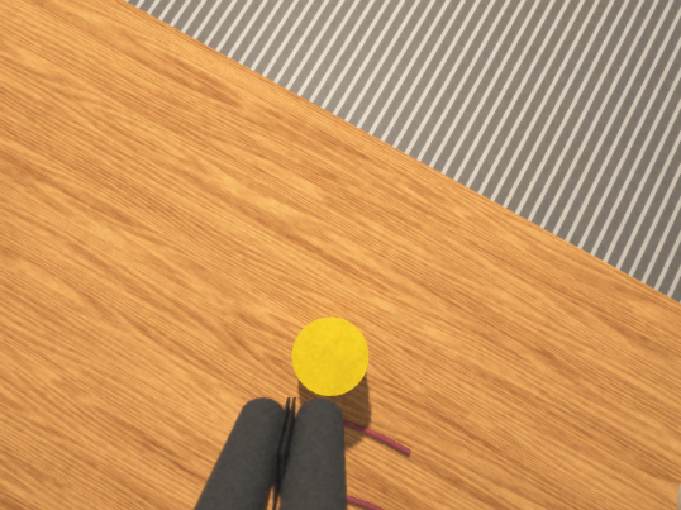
Input: What's the camera depth reading for pixel x=263, y=104?
Options: 52.1 cm | 78.7 cm | 118.6 cm | 34.6 cm
Output: 52.1 cm
Input: What's the camera depth reading for the cylinder seen at x=331, y=356?
Options: 42.7 cm | 89.2 cm
Output: 42.7 cm
Input: What's the camera depth reading for pixel x=72, y=339?
Options: 100.4 cm | 48.8 cm
Output: 48.8 cm
Input: What's the camera depth reading for pixel x=152, y=396?
Options: 77.4 cm | 48.3 cm | 30.2 cm | 18.8 cm
Output: 48.3 cm
Input: What's the camera depth reading for pixel x=566, y=187?
Options: 57.4 cm | 236.8 cm | 116.6 cm | 480.8 cm
Output: 116.6 cm
